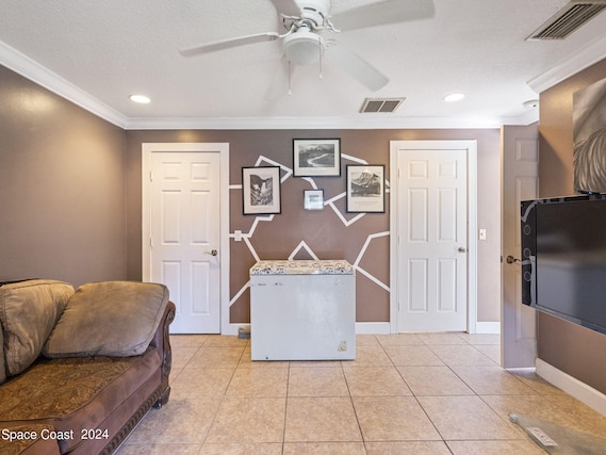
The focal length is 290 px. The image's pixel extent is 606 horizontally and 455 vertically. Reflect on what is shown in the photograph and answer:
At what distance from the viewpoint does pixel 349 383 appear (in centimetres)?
228

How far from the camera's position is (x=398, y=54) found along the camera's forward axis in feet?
6.51

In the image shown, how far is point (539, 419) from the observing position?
1.88m

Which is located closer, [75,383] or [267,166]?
[75,383]

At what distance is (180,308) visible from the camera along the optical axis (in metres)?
3.24

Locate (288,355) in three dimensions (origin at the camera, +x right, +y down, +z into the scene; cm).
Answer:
(-14, 116, 263)

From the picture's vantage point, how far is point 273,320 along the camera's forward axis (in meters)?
2.62

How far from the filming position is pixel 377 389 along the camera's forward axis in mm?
2194

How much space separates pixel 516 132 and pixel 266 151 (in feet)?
7.68

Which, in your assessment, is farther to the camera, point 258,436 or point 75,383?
point 258,436

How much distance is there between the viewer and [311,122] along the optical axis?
10.5 ft

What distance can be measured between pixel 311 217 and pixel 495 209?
2.08m

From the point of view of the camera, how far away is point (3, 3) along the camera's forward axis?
1482 millimetres

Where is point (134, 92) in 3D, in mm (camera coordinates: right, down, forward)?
(-1477, -1187, 2515)

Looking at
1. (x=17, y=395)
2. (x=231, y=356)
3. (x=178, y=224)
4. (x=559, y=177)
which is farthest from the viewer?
(x=178, y=224)

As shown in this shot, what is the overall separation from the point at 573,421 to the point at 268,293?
2.25m

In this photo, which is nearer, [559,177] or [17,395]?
[17,395]

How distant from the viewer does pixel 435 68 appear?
2171 millimetres

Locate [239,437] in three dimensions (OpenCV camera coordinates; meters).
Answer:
(-0.38, 1.24, 1.70)

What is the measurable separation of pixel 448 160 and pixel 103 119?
3.69 m

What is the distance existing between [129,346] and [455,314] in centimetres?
320

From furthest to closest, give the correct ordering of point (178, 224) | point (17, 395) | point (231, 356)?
point (178, 224) > point (231, 356) > point (17, 395)

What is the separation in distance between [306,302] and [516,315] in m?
1.78
